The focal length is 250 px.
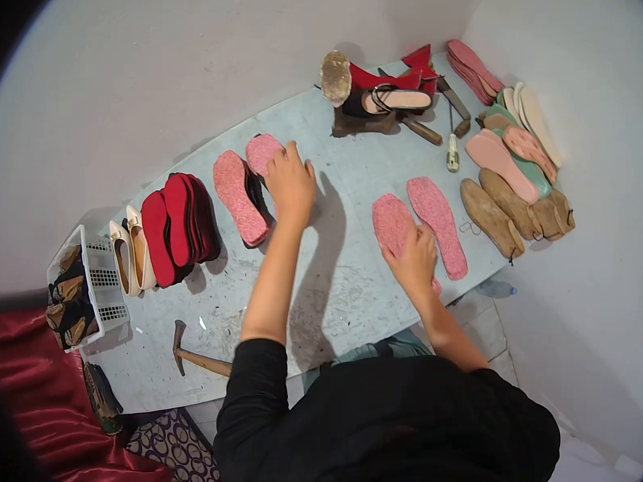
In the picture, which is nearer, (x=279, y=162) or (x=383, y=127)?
(x=279, y=162)

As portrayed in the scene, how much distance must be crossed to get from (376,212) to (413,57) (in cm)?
53.9

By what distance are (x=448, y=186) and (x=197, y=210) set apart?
61.2cm

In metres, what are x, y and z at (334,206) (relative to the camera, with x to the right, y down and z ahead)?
(0.029, -0.081, 0.573)

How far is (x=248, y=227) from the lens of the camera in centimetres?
48.9

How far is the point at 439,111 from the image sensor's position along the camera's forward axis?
56.8 centimetres

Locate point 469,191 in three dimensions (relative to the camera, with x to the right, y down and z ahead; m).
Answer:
(0.351, -0.120, 0.507)

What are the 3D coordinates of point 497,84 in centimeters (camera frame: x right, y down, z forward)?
(51.8, -48.1, 49.1)

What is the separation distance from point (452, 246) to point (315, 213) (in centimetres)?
33.1

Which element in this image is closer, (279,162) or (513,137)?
(279,162)

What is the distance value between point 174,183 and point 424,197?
0.604 metres

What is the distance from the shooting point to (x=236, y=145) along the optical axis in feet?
2.106

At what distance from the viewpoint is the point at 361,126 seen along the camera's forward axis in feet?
1.845

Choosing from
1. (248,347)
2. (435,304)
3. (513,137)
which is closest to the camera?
(248,347)

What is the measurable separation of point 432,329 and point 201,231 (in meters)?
0.504

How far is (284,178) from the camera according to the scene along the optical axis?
1.230ft

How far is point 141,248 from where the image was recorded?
0.604m

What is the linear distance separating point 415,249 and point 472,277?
0.783ft

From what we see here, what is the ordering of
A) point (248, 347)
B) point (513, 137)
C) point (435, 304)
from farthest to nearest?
point (513, 137)
point (435, 304)
point (248, 347)

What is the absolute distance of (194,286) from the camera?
598 millimetres

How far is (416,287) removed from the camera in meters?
0.398

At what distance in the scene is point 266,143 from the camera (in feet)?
1.817
